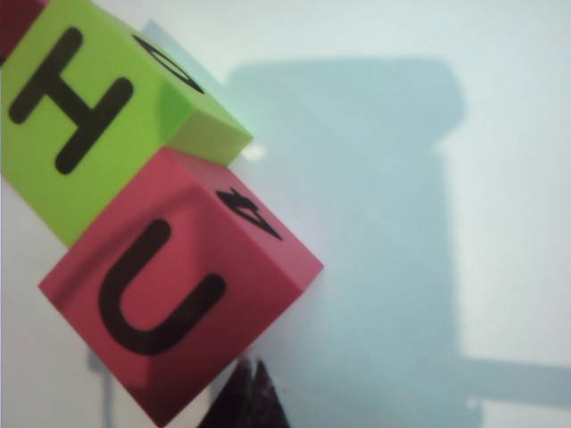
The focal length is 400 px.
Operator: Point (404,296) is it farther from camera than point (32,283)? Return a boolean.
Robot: False
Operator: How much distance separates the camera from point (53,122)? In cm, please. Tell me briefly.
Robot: The scene depth at point (53,122) is 10.4 cm.
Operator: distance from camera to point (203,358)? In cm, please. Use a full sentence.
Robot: Seen from the camera, point (203,358) lies at a depth of 9.5 cm.
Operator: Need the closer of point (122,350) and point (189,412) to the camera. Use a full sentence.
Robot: Of point (122,350) and point (189,412), the lower depth value goes to point (122,350).
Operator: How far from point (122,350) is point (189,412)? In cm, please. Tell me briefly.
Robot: Point (189,412) and point (122,350) sit about 6.9 cm from each other.
